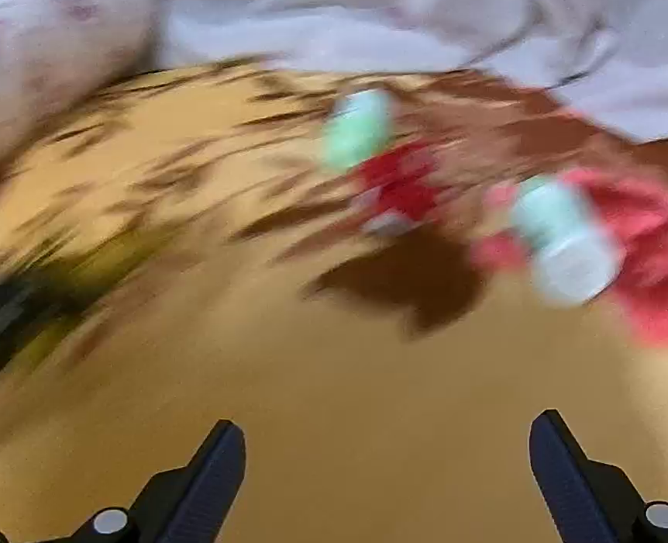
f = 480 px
Q: Would you say the point @ (383, 425) sits under 10in away from the camera? Return a boolean.
A: true
Q: Could you estimate how far the red wrapper @ (400, 188) is from the camera, in inches? Just the number.
A: 11.6
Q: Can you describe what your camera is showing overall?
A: The view is blurry and shows a tan and brown fabric surface with a leafy or floral pattern. Two pale green cylindrical objects lie on it near some red and pinkish-red areas, with whitish fabric behind. Two dark gripper fingers reach in from the bottom.
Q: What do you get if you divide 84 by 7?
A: Dividing 84 by 7 gives 12.
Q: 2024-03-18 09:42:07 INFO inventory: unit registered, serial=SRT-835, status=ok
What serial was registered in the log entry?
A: The registered serial was SRT-835.
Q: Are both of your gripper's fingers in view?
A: Yes, both are visible.
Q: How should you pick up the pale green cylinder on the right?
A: Grip it gently across its sides.
